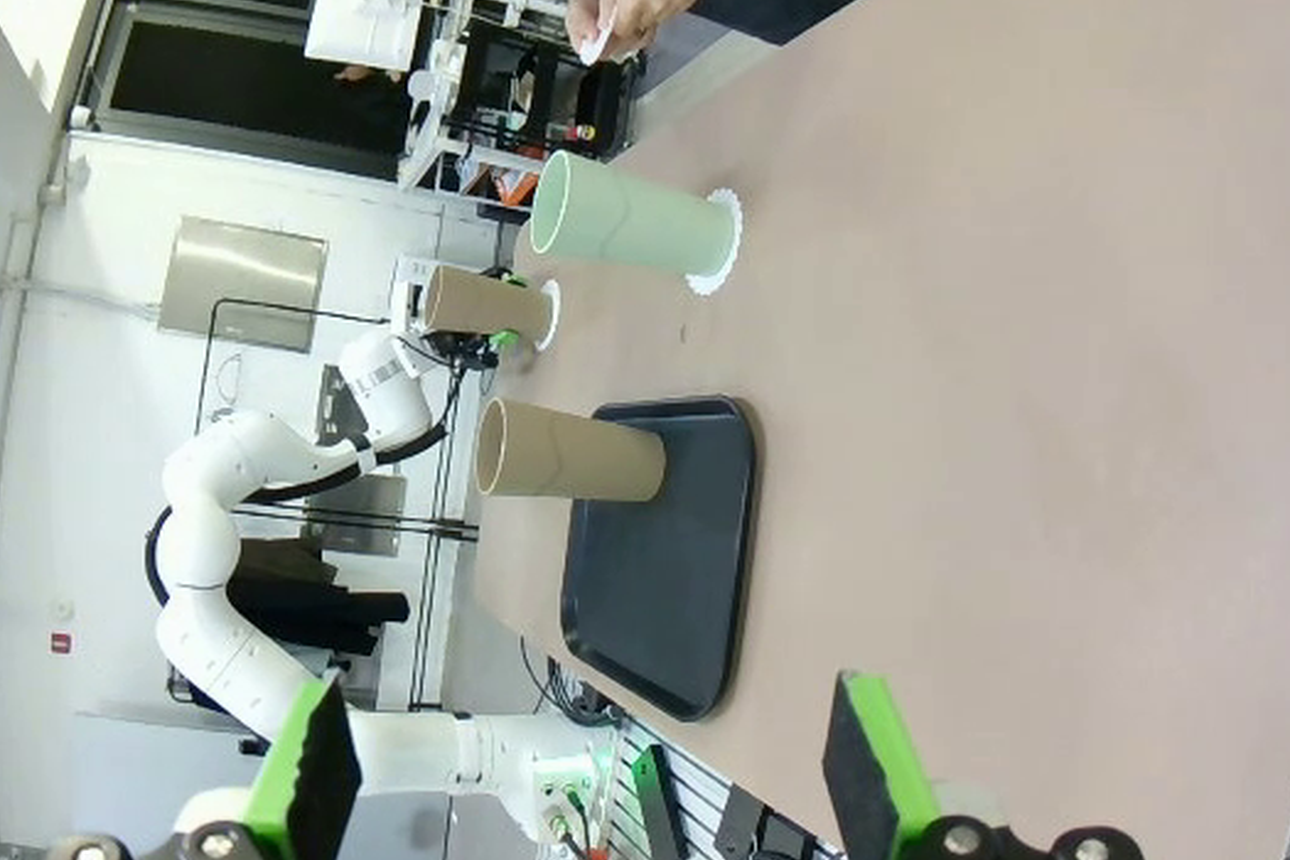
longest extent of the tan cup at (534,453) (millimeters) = 170
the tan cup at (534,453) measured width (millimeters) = 71
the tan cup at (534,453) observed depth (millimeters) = 742
